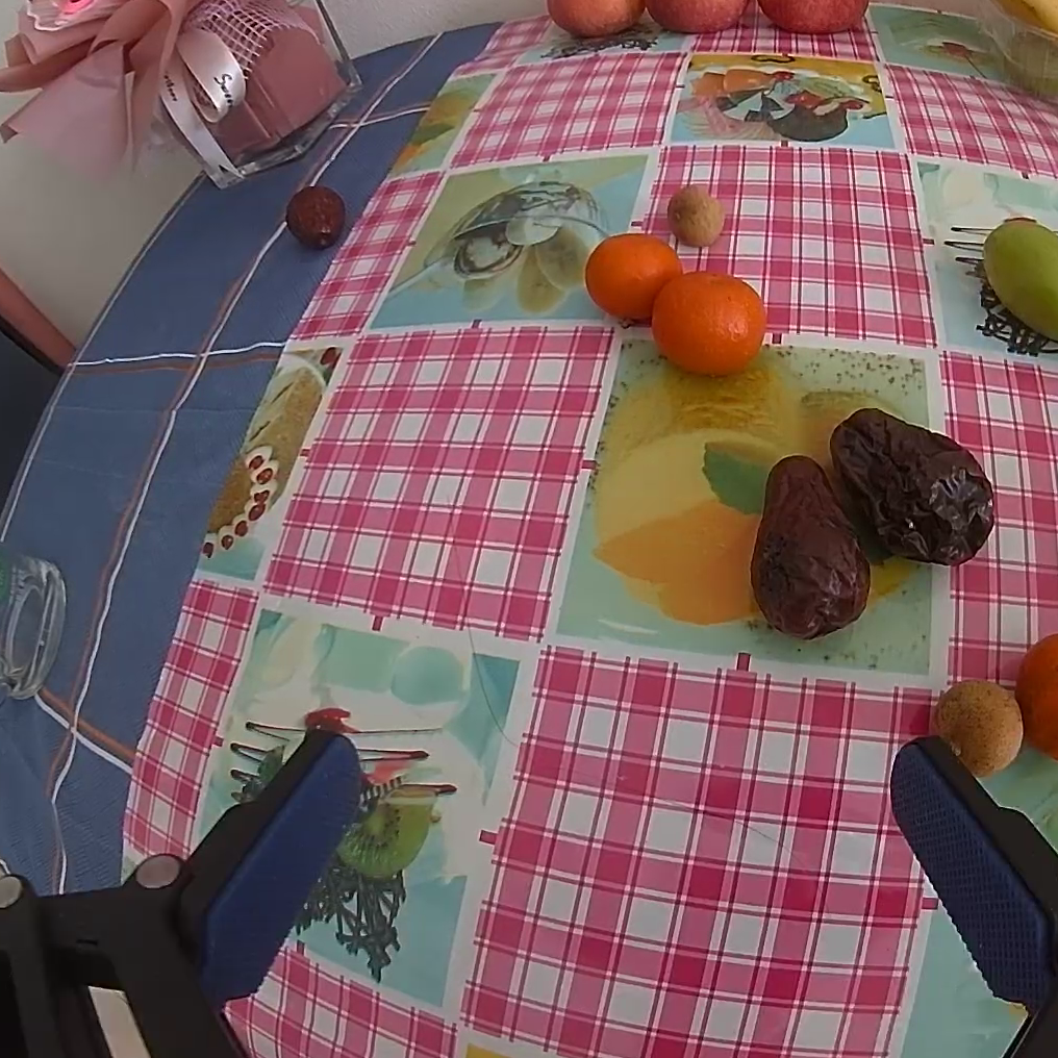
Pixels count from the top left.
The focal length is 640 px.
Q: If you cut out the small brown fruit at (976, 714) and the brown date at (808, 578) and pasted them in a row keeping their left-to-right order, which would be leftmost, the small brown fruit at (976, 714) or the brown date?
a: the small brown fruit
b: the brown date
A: b
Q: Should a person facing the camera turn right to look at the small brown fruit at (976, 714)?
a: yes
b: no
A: b
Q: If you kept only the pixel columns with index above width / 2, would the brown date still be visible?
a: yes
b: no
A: a
